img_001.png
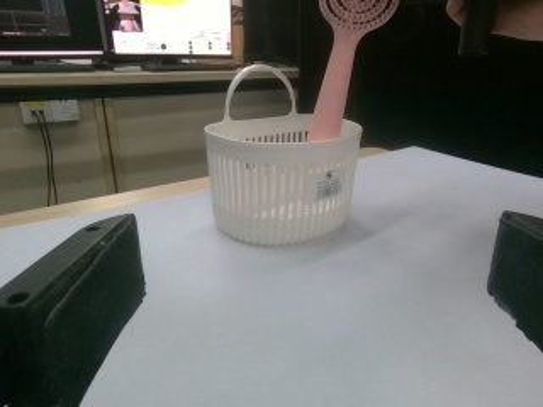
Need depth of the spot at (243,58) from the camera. 2.100 meters.
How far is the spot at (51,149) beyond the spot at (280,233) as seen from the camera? 0.979 meters.
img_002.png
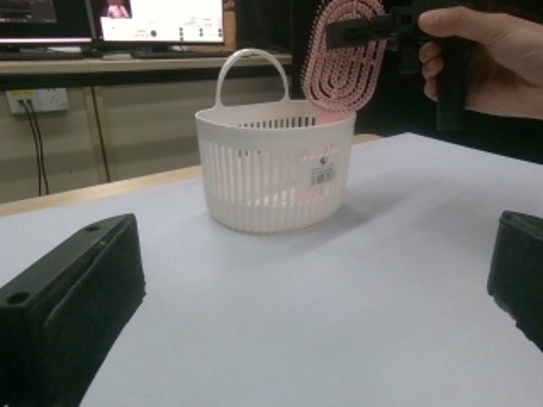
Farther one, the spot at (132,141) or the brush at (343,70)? The spot at (132,141).
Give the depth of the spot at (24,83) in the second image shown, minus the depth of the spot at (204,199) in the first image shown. 0.517 meters.
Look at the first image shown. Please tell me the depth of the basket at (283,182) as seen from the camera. 0.316 meters.
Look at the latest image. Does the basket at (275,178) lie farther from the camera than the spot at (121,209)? No.
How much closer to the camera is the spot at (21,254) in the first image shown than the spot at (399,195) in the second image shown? 0.106 meters.
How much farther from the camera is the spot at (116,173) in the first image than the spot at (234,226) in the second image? 1.155 meters.
